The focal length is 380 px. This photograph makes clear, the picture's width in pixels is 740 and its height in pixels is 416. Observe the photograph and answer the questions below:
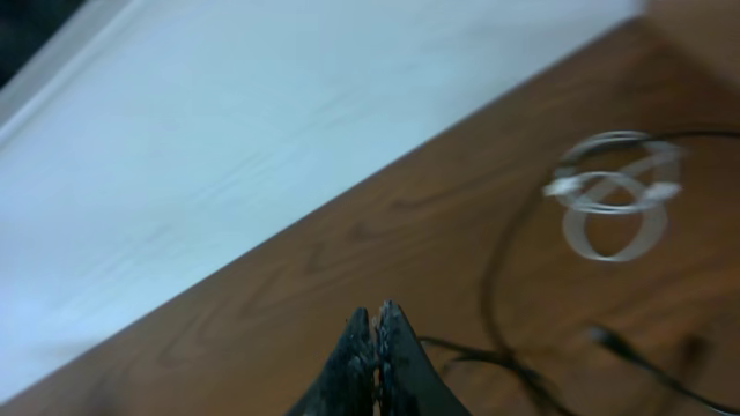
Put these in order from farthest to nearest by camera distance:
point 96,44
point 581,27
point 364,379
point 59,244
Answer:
point 59,244
point 581,27
point 96,44
point 364,379

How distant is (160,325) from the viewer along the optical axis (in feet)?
2.296

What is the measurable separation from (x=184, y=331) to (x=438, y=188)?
1.667ft

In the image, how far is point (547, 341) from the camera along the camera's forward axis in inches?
14.93

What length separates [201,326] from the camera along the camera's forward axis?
2.113 ft

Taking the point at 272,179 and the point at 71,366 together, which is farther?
the point at 71,366

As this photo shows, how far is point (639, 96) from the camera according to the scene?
1.430 feet

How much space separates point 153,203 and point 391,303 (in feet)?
1.169

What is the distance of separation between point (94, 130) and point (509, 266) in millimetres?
494

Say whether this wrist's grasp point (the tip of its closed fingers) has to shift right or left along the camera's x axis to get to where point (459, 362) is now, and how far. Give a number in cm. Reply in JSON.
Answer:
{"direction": "right", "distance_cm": 10.3}

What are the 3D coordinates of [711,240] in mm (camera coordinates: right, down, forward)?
(322, 32, 347)

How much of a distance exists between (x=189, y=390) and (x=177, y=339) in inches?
3.97

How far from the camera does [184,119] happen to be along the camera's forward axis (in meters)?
0.434

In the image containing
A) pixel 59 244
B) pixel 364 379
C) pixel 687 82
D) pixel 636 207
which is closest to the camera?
pixel 364 379

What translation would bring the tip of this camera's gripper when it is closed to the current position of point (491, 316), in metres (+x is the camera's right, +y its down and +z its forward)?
(0.140, 0.087, 0.322)

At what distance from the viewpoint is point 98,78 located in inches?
14.79

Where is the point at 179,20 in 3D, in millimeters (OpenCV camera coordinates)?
(-177, -177, 353)

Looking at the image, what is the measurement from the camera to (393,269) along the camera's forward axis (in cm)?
50.3

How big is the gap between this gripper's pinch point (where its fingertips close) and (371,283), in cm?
42.3

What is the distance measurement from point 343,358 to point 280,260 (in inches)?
22.39

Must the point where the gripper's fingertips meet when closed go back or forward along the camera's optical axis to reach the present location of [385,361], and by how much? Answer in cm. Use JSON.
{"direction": "back", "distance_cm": 2.7}

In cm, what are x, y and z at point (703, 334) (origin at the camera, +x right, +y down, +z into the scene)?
(29.2, 11.1, 32.3)

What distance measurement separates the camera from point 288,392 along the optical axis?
50.4 cm

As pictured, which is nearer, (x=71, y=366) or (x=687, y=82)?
(x=687, y=82)

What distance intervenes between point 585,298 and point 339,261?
0.317 metres

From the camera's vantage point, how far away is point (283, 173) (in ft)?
1.777

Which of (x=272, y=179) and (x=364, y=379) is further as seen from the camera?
(x=272, y=179)
